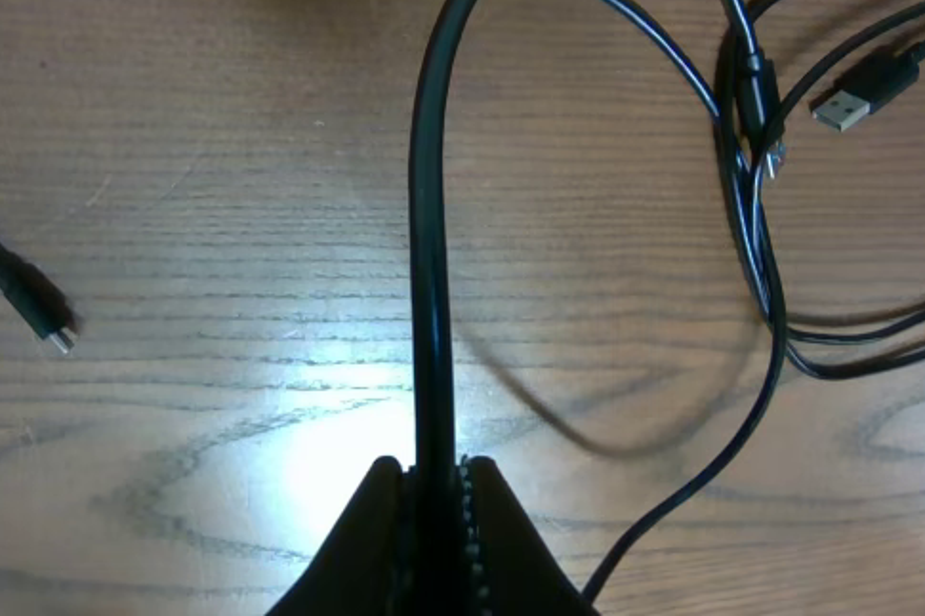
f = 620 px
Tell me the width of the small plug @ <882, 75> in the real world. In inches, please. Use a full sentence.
The breadth of the small plug @ <882, 75> is about 0.7 in.

